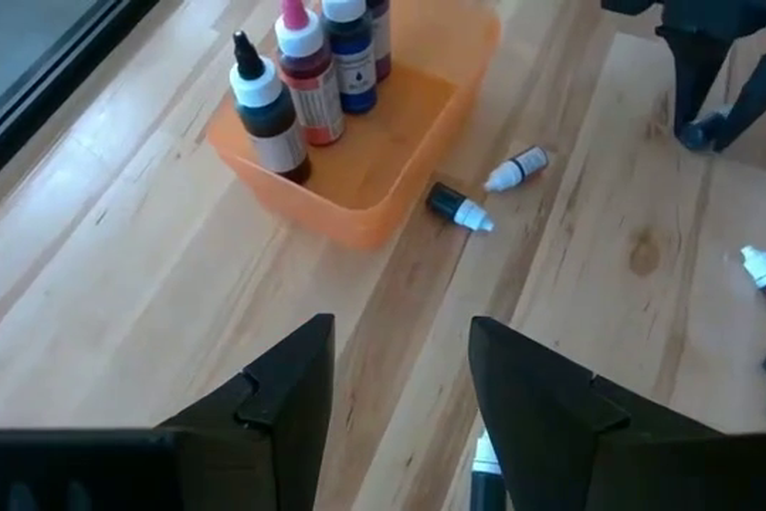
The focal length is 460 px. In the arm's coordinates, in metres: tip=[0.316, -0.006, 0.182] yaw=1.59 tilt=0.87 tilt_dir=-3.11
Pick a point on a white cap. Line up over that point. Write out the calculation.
White cap: pixel (258, 91)
Going straight down, the gripper lands at: (394, 448)
Gap right in the picture ~ -0.073 m
Gap up in the picture ~ 0.173 m
Picture right, in the arm's axes = (cos(yaw), sin(yaw)) = (cos(1.59), sin(1.59)) = (-0.019, 1.000)
Picture up, in the arm's axes = (-sin(yaw), cos(yaw)) = (-1.000, -0.019)
Move = gap right * picture right + gap up * picture up = -0.073 * (-0.019, 1.000) + 0.173 * (-1.000, -0.019) = (-0.172, -0.076) m
Goal = tip + move = (0.316, -0.006) + (-0.172, -0.076) = (0.144, -0.082) m
Distance to move = sqrt((-0.172)**2 + (-0.076)**2) = 0.188 m
Lined up before moving (within 0.02 m)? 0.188 >= 0.02, so no
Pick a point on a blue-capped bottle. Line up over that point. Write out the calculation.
Blue-capped bottle: pixel (351, 30)
Going straight down, the gripper lands at: (394, 448)
Gap right in the picture ~ -0.021 m
Gap up in the picture ~ 0.239 m
Picture right, in the arm's axes = (cos(yaw), sin(yaw)) = (cos(1.59), sin(1.59)) = (-0.019, 1.000)
Picture up, in the arm's axes = (-sin(yaw), cos(yaw)) = (-1.000, -0.019)
Move = gap right * picture right + gap up * picture up = -0.021 * (-0.019, 1.000) + 0.239 * (-1.000, -0.019) = (-0.239, -0.026) m
Goal = tip + move = (0.316, -0.006) + (-0.239, -0.026) = (0.077, -0.032) m
Distance to move = sqrt((-0.239)**2 + (-0.026)**2) = 0.240 m
Lined up before moving (within 0.02 m)? 0.240 >= 0.02, so no
